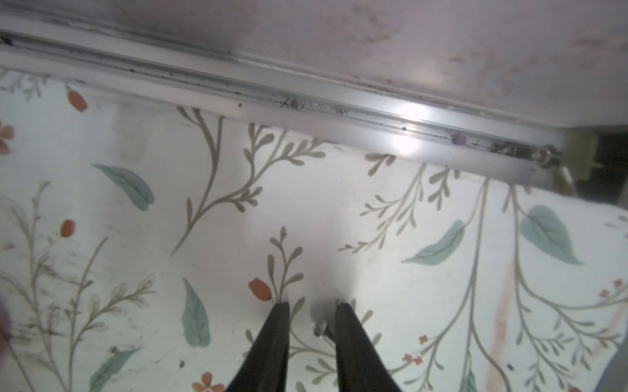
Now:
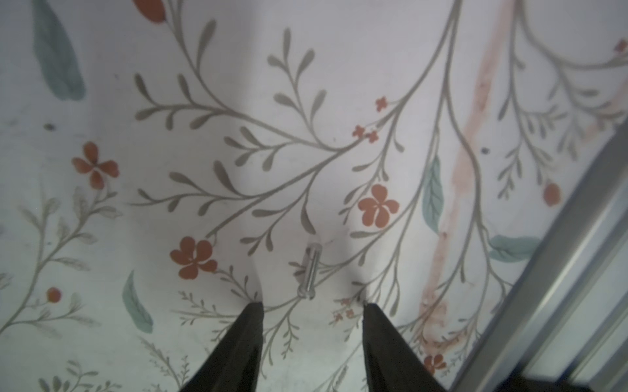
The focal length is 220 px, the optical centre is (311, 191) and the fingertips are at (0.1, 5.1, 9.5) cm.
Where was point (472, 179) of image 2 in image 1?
[503, 386]
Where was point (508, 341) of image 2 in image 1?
out of view
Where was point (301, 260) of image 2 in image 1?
out of view
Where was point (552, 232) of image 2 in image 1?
out of view
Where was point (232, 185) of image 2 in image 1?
out of view
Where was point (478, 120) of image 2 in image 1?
[501, 345]
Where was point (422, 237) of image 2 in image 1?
out of view
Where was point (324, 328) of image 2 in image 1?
out of view
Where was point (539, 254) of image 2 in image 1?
out of view
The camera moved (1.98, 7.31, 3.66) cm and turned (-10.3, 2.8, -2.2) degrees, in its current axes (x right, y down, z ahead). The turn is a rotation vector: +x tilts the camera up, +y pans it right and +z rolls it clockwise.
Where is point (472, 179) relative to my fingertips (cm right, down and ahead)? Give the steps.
In image 1: (503, 386)
Lens distortion: small, but non-square pixels can throw off triangulation
Depth ≈ 8.4 cm
Right of the camera = (x − centre x) × depth / focal length = (472 − 311) × 8.4 / 220 = 6.1 cm
Down from the camera = (y − centre y) × depth / focal length = (179 − 191) × 8.4 / 220 = -0.5 cm
From the fingertips = (right, down, depth) − fingertips = (6.1, -0.5, 8.4) − (0.1, 5.1, 9.5) = (6.0, -5.6, -1.1) cm
If I closed now, would that point be between the fingertips? no
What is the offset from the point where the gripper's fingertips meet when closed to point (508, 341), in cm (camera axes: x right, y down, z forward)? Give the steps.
In image 1: out of view, so can't triangulate
Depth ≈ 11.2 cm
Right of the camera ≈ 10.1 cm
Down from the camera ≈ 7.2 cm
From the fingertips = (right, down, depth) − fingertips = (10.1, 7.2, 11.2) − (0.1, 5.1, 9.5) = (10.0, 2.1, 1.7) cm
If I closed now, would that point be between the fingertips? no
